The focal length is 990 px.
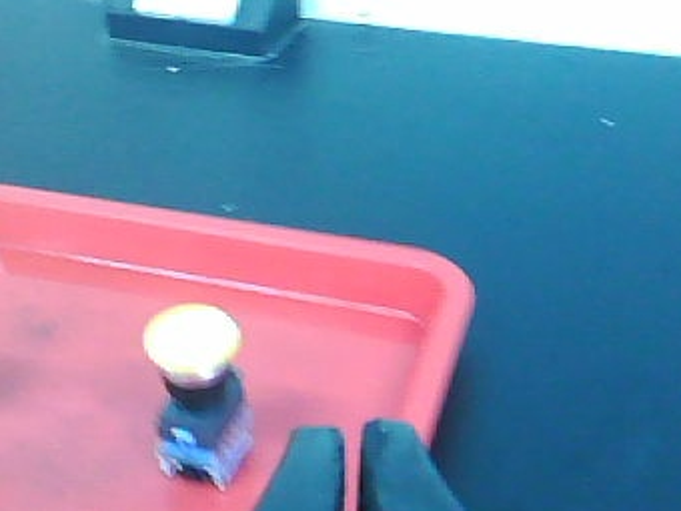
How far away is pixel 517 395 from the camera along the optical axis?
1.618ft

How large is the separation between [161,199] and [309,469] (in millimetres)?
561

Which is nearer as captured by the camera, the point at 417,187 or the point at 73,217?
the point at 73,217

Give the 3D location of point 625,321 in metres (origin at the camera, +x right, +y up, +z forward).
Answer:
(0.155, -0.036, 0.540)

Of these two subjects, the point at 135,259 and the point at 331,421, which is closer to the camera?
the point at 331,421

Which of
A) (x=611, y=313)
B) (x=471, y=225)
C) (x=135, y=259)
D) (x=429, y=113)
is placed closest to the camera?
(x=611, y=313)

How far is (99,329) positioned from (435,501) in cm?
46.2

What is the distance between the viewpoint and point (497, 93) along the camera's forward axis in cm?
76.5

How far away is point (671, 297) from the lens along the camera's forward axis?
1.823ft

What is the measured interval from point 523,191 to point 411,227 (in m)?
0.086

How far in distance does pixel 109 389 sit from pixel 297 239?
131mm

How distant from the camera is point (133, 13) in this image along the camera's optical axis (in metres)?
0.833

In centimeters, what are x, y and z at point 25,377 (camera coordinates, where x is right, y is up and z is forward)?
(-16.0, -6.2, 50.6)

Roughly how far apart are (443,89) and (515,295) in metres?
0.261

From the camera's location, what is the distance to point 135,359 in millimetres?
516

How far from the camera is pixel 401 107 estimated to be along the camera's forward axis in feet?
2.450

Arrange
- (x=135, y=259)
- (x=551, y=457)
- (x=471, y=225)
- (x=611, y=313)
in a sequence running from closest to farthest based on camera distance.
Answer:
(x=551, y=457)
(x=611, y=313)
(x=135, y=259)
(x=471, y=225)

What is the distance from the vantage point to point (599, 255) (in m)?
0.590

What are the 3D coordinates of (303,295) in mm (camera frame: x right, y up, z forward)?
(-21, -23, 556)

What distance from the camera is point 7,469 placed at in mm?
455

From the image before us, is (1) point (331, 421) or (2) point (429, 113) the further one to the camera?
(2) point (429, 113)

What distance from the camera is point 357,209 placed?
634mm

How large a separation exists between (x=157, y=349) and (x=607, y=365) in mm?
236
